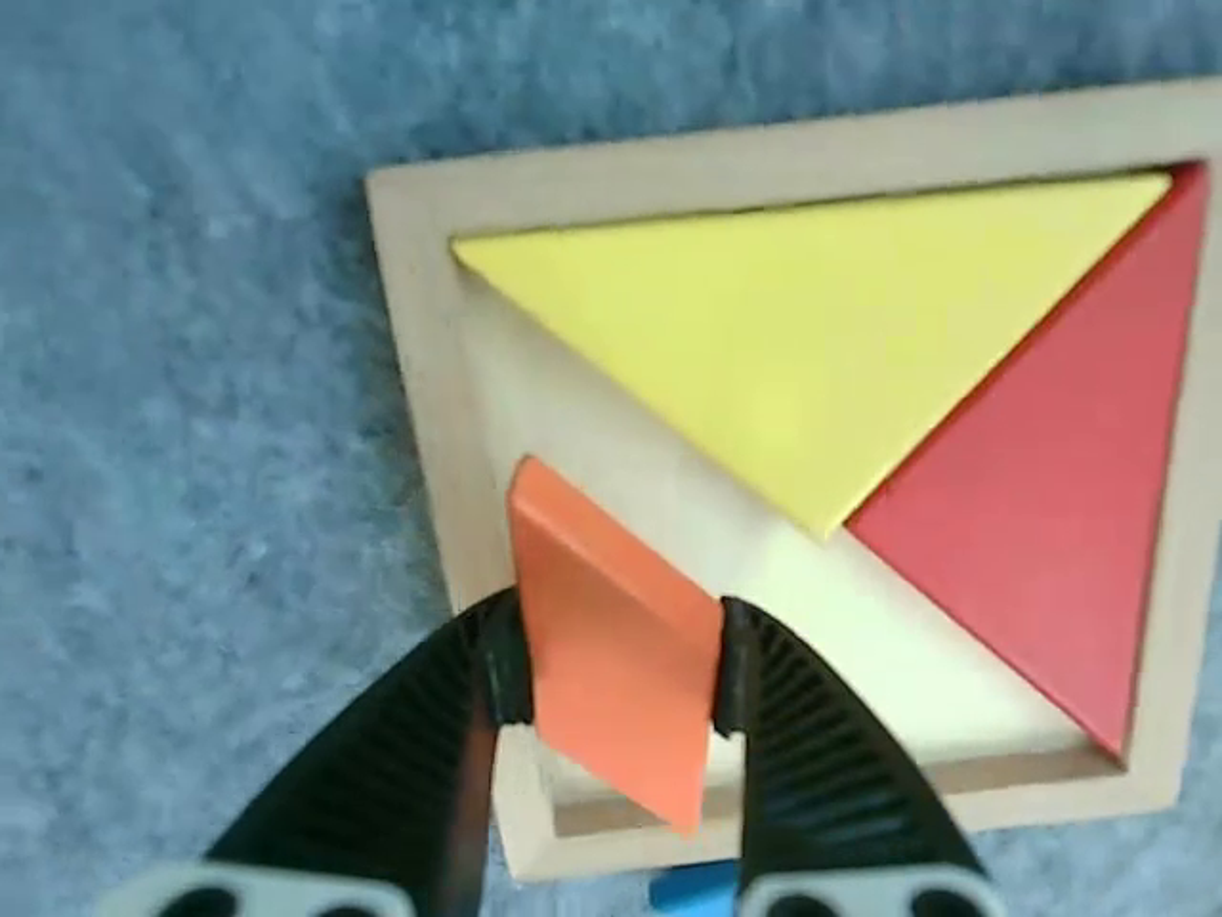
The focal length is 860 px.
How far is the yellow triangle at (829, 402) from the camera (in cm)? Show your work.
Physical size ≈ 4.6 cm
Edge pixels: (810, 205), (841, 523)
Apparent size = √((841 − 810)² + (523 − 205)²) = 320 px
Depth = focal length × physical size ÷ apparent size = 860 × 4.6 ÷ 320 = 12.4 cm
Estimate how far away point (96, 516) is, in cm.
13.2
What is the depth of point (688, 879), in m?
0.161
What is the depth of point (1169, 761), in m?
0.152
